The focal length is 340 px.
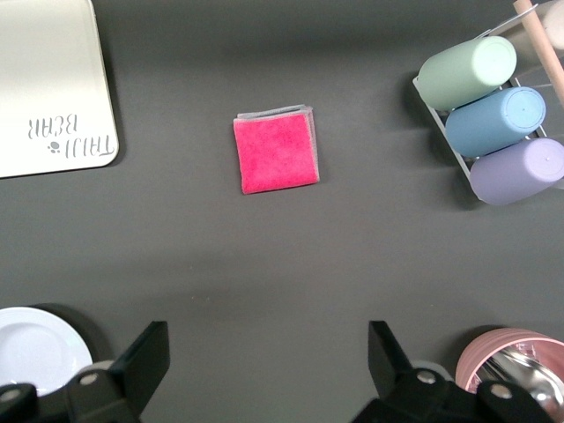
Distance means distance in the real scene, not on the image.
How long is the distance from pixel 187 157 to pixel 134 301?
26.7cm

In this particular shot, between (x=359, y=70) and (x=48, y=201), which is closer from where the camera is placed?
(x=359, y=70)

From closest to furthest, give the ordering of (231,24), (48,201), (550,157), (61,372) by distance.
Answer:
(550,157) → (231,24) → (48,201) → (61,372)

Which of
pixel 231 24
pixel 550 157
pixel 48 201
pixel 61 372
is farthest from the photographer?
pixel 61 372

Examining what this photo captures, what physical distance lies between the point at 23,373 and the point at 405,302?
0.68m

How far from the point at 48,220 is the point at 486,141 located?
674 millimetres

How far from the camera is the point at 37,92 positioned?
0.53m

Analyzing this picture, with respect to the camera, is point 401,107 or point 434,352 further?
point 434,352

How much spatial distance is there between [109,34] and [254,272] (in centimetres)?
43.6

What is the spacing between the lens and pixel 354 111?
53.2 centimetres

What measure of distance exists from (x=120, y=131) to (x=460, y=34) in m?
0.55

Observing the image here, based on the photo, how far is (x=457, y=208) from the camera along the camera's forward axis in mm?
554

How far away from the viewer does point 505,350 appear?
1.857ft

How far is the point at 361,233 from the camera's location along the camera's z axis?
1.845 ft

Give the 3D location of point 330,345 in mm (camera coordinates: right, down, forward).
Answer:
(79, 233, 594)

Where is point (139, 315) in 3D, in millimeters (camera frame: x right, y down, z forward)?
(-252, 178, 590)

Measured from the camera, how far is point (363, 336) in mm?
590

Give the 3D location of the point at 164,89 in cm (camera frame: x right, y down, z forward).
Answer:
(-18.8, -19.3, 53.0)

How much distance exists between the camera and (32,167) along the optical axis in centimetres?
54.8

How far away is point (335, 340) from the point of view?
59.2 centimetres

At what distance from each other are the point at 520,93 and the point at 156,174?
1.672ft

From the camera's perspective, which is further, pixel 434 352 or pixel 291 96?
pixel 434 352

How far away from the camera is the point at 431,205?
1.818 feet
